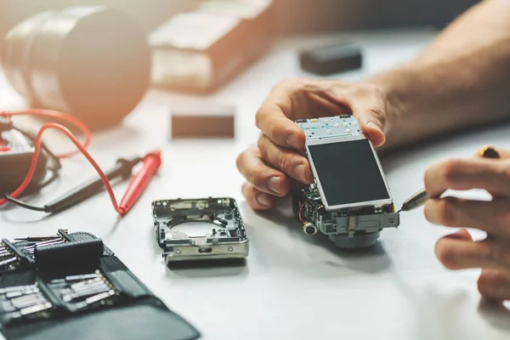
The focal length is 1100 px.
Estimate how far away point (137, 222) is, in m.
0.82
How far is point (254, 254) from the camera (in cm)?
77.3
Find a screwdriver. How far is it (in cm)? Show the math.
Pixel: (425, 195)
Opposite edges: (398, 212), (494, 149)
Size in the image = √((494 - 398)² + (212 - 149)²) = 115 px
Physical size ≈ 7.8 cm
Distance = focal length × physical size / size in the image = 1100 × 7.8 / 115 = 74.6 cm
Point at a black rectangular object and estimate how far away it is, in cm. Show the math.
Pixel: (348, 172)
Opposite edges: (309, 145), (388, 198)
Size in the image = √((388 - 309)² + (198 - 145)²) = 95 px
Physical size ≈ 6.5 cm
Distance = focal length × physical size / size in the image = 1100 × 6.5 / 95 = 75.3 cm
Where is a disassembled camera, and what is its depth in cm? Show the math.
Pixel: (343, 184)
Opposite edges: (326, 117), (359, 246)
Size in the image = √((359 - 326)² + (246 - 117)²) = 133 px
Physical size ≈ 9.1 cm
Distance = focal length × physical size / size in the image = 1100 × 9.1 / 133 = 75.3 cm
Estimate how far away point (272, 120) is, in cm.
81.9
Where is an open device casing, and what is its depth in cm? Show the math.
Pixel: (206, 244)
Opposite edges: (154, 223), (246, 235)
Size in the image = √((246 - 154)² + (235 - 223)²) = 93 px
Physical size ≈ 6.5 cm
Distance = focal length × physical size / size in the image = 1100 × 6.5 / 93 = 76.9 cm
